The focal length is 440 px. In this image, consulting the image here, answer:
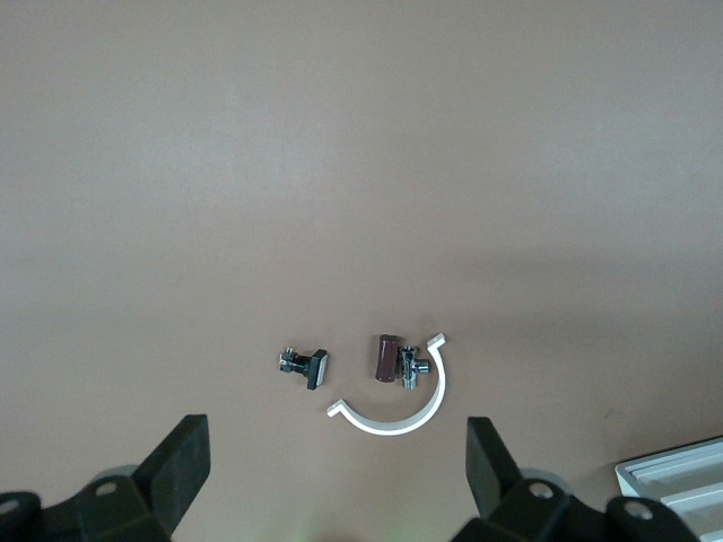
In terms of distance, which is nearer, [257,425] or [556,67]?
[556,67]

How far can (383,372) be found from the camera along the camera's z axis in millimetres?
608

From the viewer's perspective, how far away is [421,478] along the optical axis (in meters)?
0.66

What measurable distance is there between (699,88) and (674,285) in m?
0.25

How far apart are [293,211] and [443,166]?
8.34 inches

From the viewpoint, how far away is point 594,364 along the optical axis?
2.023 feet

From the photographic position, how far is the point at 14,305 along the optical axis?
64.2 centimetres

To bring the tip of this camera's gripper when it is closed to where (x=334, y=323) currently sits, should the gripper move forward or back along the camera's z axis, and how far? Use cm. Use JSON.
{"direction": "forward", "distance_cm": 46.0}

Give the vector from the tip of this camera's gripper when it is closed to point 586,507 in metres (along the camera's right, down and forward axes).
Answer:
(0.066, -0.004, -0.056)

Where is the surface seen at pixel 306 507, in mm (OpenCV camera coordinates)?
(-90, 359, 674)

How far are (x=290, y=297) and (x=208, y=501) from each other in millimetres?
357

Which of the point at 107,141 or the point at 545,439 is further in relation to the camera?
the point at 545,439

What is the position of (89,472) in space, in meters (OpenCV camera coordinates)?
(-0.432, 0.309, 0.681)

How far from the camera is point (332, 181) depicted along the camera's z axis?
0.59m

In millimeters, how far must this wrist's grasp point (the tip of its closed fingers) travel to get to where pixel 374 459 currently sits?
536

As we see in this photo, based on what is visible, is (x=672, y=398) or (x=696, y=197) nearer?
(x=696, y=197)

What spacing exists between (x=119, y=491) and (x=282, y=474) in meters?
0.62

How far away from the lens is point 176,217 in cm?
61.0

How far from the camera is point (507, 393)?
2.065 ft

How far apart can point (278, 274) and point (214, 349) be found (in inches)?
5.87

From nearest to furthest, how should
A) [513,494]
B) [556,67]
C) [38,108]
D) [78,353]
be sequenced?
[513,494], [556,67], [38,108], [78,353]

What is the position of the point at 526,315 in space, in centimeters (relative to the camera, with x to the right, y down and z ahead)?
(22.6, 5.6, 61.0)

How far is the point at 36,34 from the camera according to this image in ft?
1.90

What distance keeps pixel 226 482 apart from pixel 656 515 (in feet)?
2.29

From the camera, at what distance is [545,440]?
0.64 metres

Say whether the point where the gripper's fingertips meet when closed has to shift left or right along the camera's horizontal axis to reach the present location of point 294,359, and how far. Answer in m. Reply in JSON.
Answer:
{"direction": "left", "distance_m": 0.090}

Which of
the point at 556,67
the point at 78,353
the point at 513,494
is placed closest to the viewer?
the point at 513,494
